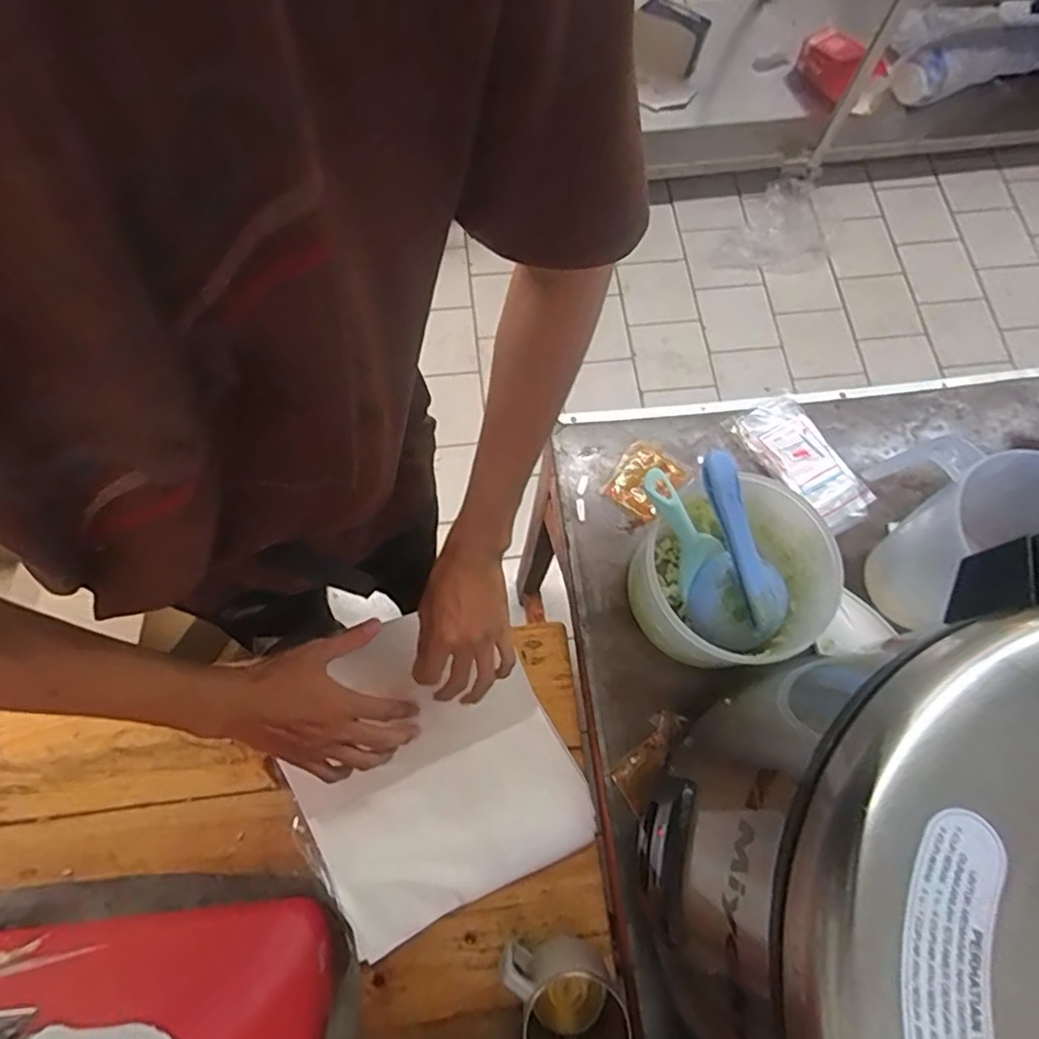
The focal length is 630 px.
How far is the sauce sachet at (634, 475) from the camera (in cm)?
68.7
